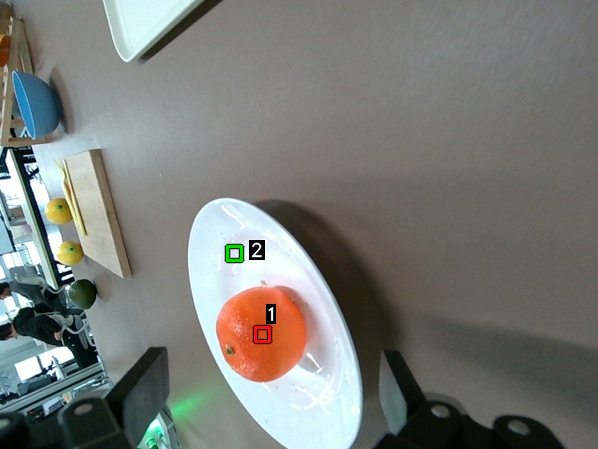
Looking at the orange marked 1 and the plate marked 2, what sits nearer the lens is the orange.
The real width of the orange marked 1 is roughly 6.9 cm.
